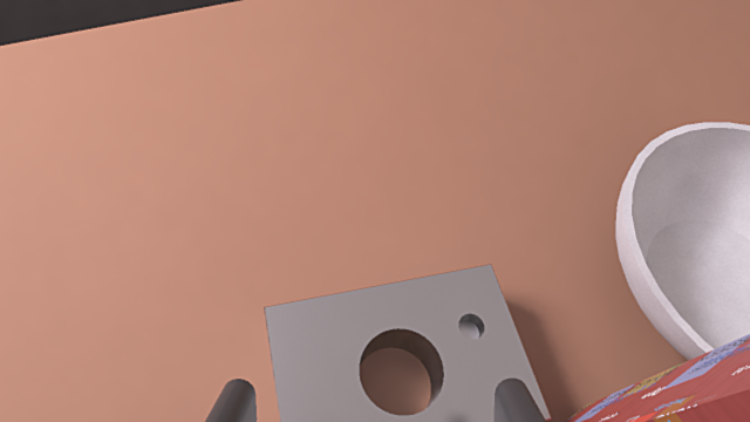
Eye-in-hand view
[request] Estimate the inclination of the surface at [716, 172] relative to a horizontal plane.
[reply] 55 deg
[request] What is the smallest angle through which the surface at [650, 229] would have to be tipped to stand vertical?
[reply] 57 deg
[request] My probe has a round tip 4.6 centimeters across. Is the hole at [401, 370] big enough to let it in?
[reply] No
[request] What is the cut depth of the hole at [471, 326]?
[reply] 0.7 centimeters
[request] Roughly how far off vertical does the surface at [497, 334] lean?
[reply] 90 deg
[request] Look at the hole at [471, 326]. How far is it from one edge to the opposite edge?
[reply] 0.9 centimeters
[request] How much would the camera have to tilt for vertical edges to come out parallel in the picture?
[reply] 58 deg
